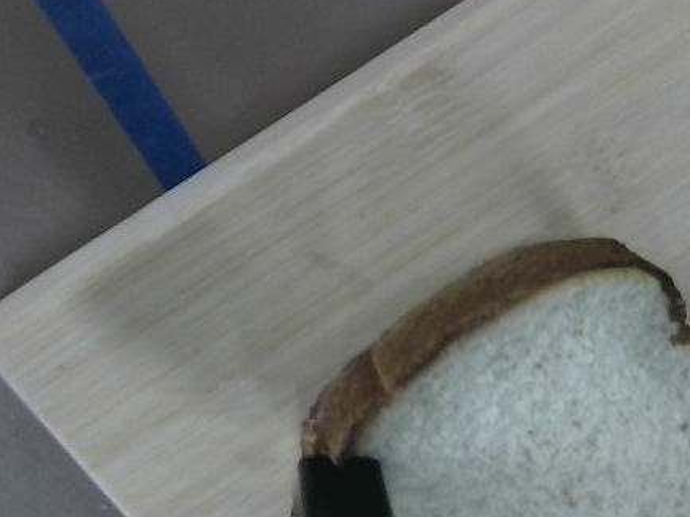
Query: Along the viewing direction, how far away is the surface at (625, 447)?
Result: Roughly 174 mm from the viewpoint.
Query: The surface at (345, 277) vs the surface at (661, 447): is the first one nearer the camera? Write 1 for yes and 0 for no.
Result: 1
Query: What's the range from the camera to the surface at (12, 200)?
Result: It's roughly 137 mm from the lens.
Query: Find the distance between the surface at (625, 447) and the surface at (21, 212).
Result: They're about 139 mm apart.
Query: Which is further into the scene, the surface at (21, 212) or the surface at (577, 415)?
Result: My answer is the surface at (577, 415).
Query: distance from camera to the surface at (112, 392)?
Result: Roughly 142 mm from the viewpoint.
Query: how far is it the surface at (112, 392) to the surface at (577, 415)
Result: My estimate is 98 mm.
